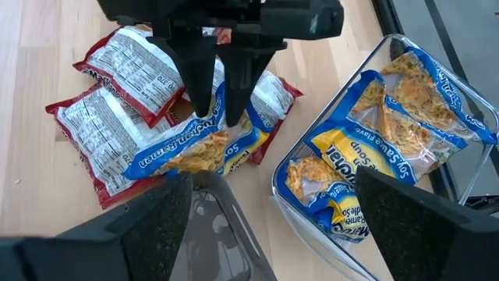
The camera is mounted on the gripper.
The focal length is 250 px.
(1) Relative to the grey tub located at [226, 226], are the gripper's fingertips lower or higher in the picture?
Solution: Higher
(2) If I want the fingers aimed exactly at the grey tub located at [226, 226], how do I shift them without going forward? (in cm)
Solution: Left 3.7cm / down 14.1cm
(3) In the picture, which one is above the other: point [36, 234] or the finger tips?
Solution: The finger tips
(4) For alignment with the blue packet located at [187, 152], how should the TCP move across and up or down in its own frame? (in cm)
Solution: Left 6.9cm / down 3.9cm
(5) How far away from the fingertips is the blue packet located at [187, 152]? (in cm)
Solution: Roughly 14.6cm
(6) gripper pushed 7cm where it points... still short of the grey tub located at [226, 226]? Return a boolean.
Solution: True
